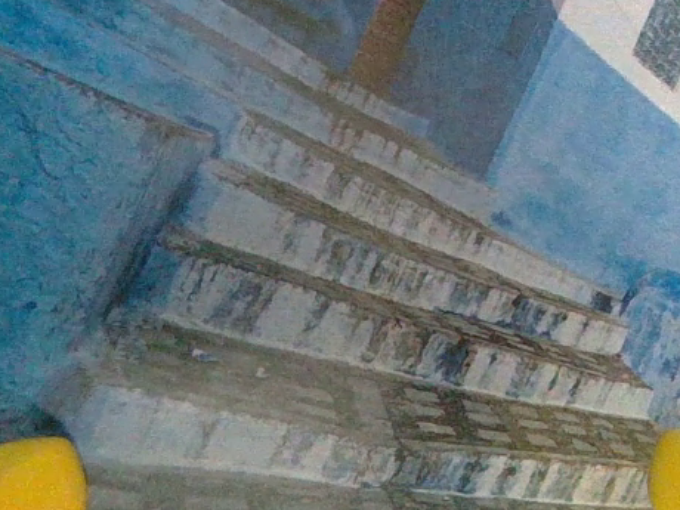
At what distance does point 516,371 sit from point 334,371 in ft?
0.149

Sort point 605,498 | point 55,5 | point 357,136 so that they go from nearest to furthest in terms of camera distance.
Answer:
point 55,5
point 357,136
point 605,498

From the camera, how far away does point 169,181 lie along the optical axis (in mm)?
86

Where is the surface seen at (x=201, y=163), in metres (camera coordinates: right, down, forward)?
(-0.021, -0.014, 0.087)

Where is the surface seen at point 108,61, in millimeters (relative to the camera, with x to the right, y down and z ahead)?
(-31, -26, 78)

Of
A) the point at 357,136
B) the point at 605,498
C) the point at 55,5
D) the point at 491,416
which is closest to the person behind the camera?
the point at 55,5

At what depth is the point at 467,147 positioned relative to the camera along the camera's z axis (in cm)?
10.5

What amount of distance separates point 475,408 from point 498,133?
6.0 cm

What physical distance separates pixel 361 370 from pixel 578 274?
0.055 metres

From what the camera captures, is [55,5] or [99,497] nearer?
[55,5]

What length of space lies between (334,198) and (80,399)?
0.051 meters

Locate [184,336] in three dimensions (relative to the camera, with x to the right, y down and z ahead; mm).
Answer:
(-25, 13, 94)

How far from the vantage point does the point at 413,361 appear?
4.56 inches

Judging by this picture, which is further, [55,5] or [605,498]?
[605,498]

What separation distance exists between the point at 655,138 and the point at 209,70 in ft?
0.320

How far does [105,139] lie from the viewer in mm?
81

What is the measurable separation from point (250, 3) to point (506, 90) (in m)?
0.049

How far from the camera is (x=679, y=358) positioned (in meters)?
0.155

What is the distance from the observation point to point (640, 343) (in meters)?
0.145

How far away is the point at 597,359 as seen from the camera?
14.0 cm

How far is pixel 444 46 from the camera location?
97mm

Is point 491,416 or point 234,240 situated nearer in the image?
point 234,240

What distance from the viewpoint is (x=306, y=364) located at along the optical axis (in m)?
0.106
